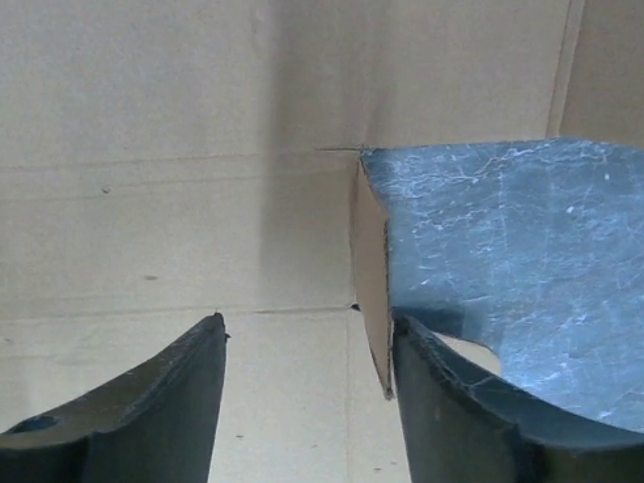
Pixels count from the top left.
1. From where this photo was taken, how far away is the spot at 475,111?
The spot at 475,111 is at a depth of 16.6 cm.
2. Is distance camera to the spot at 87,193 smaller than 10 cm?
No.
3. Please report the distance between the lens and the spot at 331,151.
Measured from the camera, the spot at 331,151 is 16.9 cm away.
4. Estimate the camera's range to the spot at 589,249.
The estimated depth of the spot at 589,249 from the camera is 19.2 cm.
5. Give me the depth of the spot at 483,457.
The spot at 483,457 sits 7.3 cm from the camera.
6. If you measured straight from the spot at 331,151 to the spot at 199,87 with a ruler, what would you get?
Straight-line distance, the spot at 331,151 to the spot at 199,87: 4.5 cm.
